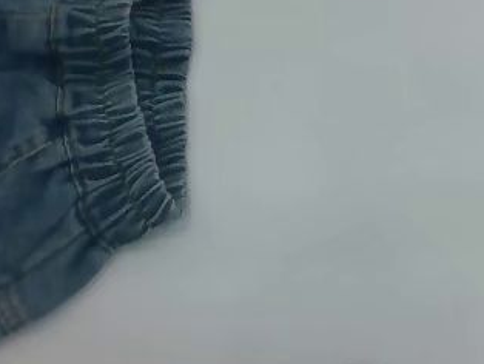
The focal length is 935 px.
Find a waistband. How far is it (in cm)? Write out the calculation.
Location: (121, 65)
Edge pixels: (60, 72), (187, 72)
Apparent size = 187 - 60 = 127 px
Actual size ≈ 6.8 cm
Distance from the camera = focal length × actual size / apparent size = 935 × 6.8 / 127 = 50.1 cm
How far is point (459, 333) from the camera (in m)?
0.444
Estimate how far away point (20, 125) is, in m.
0.490
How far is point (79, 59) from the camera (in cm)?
51.0
